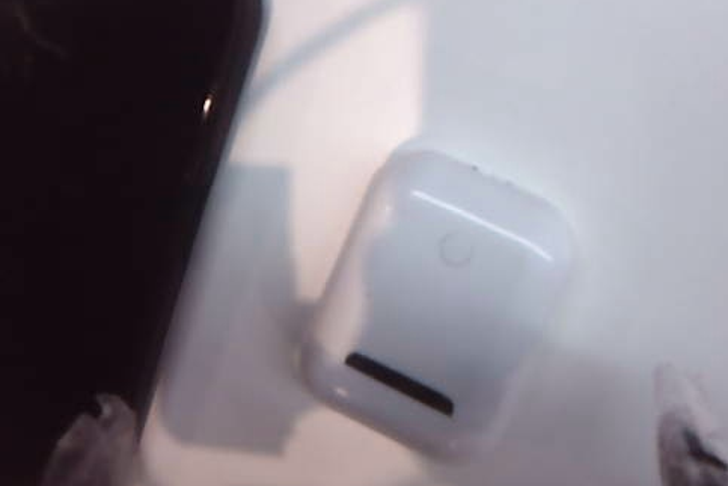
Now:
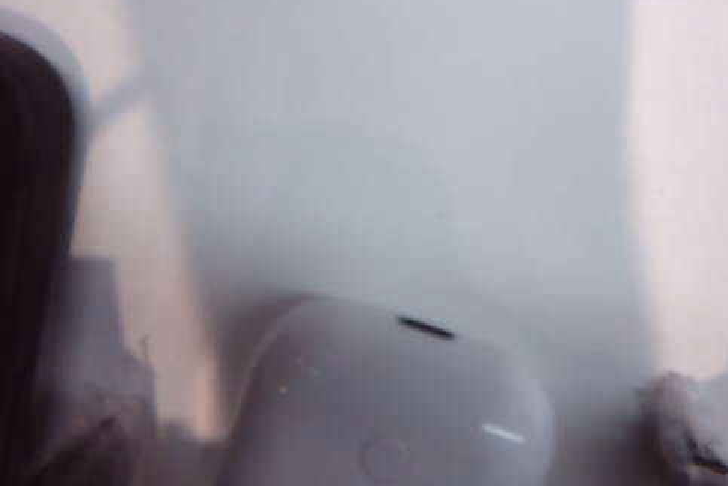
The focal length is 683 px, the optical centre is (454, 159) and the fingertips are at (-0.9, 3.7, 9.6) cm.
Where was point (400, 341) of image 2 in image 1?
[473, 178]
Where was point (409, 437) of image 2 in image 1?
[472, 239]
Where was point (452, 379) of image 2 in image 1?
[507, 207]
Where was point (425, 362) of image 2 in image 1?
[489, 193]
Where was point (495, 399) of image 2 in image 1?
[535, 226]
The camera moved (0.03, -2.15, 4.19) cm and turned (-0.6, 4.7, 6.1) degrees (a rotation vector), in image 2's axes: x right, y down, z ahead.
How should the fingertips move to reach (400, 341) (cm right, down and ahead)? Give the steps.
Same point in image 1: (473, 178)
Lens distortion: small
Corrected for the turn = (473, 178) rotated by (0.6, -4.7, -6.1) degrees = (419, 172)
Parallax in y = 172 − 341 = -169 px
Pixels from centre = 172 − 159 = 13 px
Depth = (focal length × move down − pixels from centre × move ahead) ÷ parallax = (683 × (-2.15) − 13 × 4.19) ÷ (-169) = (-1468.45 − 54.47) ÷ (-169) = -1522.92 ÷ (-169) = 9.0 cm
Right of the camera = (x − centre x) × depth ÷ focal length = (400 − 454) × 9.0 ÷ 683 = -0.7 cm
Down from the camera = (y − centre y) × depth ÷ focal length = (341 − 159) × 9.0 ÷ 683 = 2.4 cm
Offset = (right, down, depth) − fingertips = (-0.7, 2.4, 9.0) − (-0.9, 3.7, 9.6) = (0.2, -1.3, -0.6) cm
Would closing now pinch that exact spot? maybe
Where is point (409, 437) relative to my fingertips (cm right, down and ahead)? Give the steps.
Same point in image 1: (472, 239)
Lens distortion: small
Corrected for the turn = (472, 239) rotated by (0.6, -4.7, -6.1) degrees = (424, 232)
Parallax in y = 232 − 437 = -205 px
Pixels from centre = 232 − 159 = 73 px
Depth = (focal length × move down − pixels from centre × move ahead) ÷ parallax = (683 × (-2.15) − 73 × 4.19) ÷ (-205) = (-1468.45 − 305.87) ÷ (-205) = -1774.32 ÷ (-205) = 8.7 cm
Right of the camera = (x − centre x) × depth ÷ focal length = (409 − 454) × 8.7 ÷ 683 = -0.6 cm
Down from the camera = (y − centre y) × depth ÷ focal length = (437 − 159) × 8.7 ÷ 683 = 3.5 cm
Offset = (right, down, depth) − fingertips = (-0.6, 3.5, 8.7) − (-0.9, 3.7, 9.6) = (0.3, -0.2, -0.9) cm
Would closing now pinch that exact spot? yes
